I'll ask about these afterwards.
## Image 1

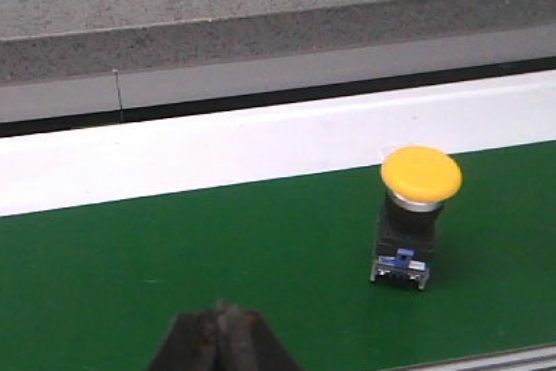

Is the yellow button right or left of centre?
right

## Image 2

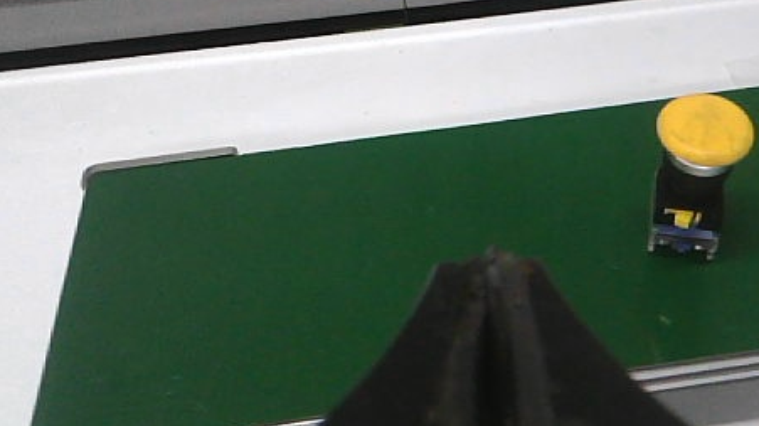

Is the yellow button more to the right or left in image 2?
right

